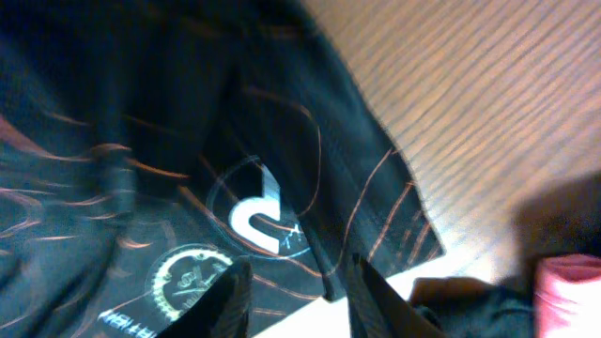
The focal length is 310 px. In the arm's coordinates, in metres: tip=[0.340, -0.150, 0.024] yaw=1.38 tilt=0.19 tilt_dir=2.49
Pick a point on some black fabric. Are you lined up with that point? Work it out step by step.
Black fabric: pixel (184, 113)
Where the gripper would land: (291, 232)
Error right in the image: about -0.038 m
Error up in the image: about 0.049 m
Image right, in the arm's axes = (cos(yaw), sin(yaw)) = (cos(1.38), sin(1.38)) = (0.190, 0.982)
Image up, in the arm's axes = (-sin(yaw), cos(yaw)) = (-0.982, 0.190)
Move = error right * image right + error up * image up = -0.038 * (0.190, 0.982) + 0.049 * (-0.982, 0.190) = (-0.055, -0.028) m
New position = tip + move = (0.340, -0.150) + (-0.055, -0.028) = (0.285, -0.178) m
Distance to move = sqrt((-0.055)^2 + (-0.028)^2) = 0.062 m
Lined up (within 0.02 m)? 0.062 >= 0.02, so no
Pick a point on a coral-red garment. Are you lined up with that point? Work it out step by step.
Coral-red garment: pixel (568, 273)
Where the gripper would land: (291, 232)
Error right in the image: about 0.106 m
Error up in the image: about -0.011 m
Image right, in the arm's axes = (cos(yaw), sin(yaw)) = (cos(1.38), sin(1.38)) = (0.190, 0.982)
Image up, in the arm's axes = (-sin(yaw), cos(yaw)) = (-0.982, 0.190)
Move = error right * image right + error up * image up = 0.106 * (0.190, 0.982) + (-0.011) * (-0.982, 0.190) = (0.031, 0.102) m
New position = tip + move = (0.340, -0.150) + (0.031, 0.102) = (0.371, -0.048) m
Distance to move = sqrt(0.031^2 + 0.102^2) = 0.107 m
Lined up (within 0.02 m)? 0.107 >= 0.02, so no
